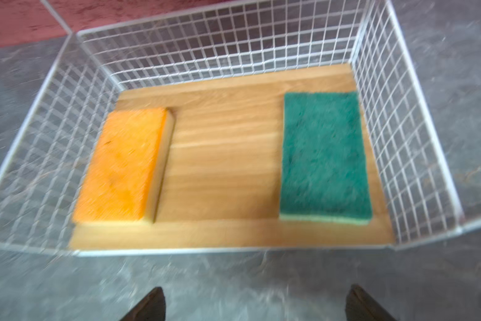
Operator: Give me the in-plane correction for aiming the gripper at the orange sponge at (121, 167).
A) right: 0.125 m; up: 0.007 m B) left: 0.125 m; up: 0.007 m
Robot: B
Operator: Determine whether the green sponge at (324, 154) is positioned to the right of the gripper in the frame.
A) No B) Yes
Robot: B
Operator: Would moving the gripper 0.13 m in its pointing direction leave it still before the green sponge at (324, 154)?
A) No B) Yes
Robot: A
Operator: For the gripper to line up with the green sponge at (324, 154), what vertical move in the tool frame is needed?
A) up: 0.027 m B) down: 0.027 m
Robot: A
